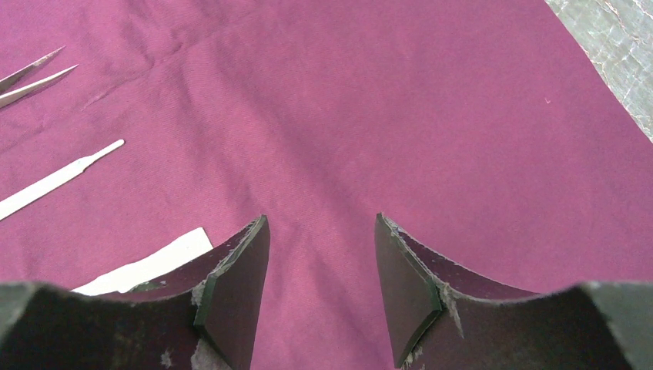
(1) Work out how far left or right the thin metal instrument located at (71, 171) is from the claw. (in millimeters)
Solution: Left 177 mm
(2) How much does the wrist need to advance for the fingertips to be even with the thin metal instrument located at (71, 171) (millimeters)?
Solution: 73 mm
